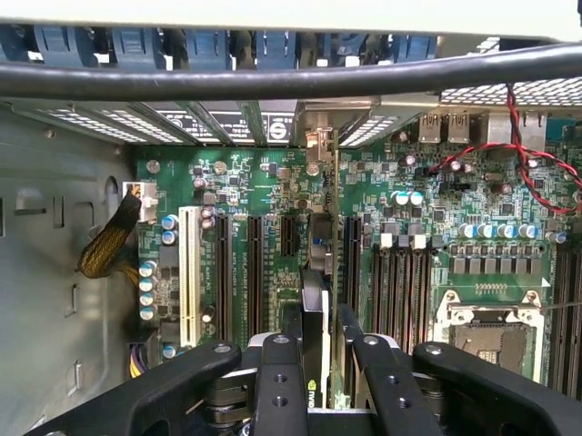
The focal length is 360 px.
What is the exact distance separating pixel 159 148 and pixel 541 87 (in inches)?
8.11

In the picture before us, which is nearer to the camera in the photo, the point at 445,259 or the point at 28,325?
the point at 28,325

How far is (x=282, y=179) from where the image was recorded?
0.750 ft

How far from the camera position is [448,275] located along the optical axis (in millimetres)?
235

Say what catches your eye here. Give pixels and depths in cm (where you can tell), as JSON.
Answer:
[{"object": "green motherboard", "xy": [455, 227], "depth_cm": 23.3}, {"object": "CPU socket", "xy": [486, 328], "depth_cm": 23.7}, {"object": "black cable", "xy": [273, 77]}, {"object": "gpu", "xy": [316, 273]}]

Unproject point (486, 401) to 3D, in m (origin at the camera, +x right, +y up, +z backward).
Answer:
(0.048, -0.044, -0.088)

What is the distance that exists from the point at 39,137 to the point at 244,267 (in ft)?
0.425

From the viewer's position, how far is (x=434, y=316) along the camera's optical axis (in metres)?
0.236

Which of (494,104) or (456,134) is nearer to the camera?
(494,104)

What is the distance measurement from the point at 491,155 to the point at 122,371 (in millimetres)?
269

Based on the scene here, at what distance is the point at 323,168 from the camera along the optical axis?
0.228 m

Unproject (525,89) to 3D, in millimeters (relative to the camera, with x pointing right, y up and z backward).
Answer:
(108, 61, -162)

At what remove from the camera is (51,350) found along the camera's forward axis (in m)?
0.155

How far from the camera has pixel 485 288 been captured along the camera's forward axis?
236mm

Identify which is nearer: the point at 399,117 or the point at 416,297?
the point at 399,117

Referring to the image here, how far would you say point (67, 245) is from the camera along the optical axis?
0.167 m

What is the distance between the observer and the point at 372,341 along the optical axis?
11.3cm

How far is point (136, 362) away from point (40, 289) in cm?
7.7
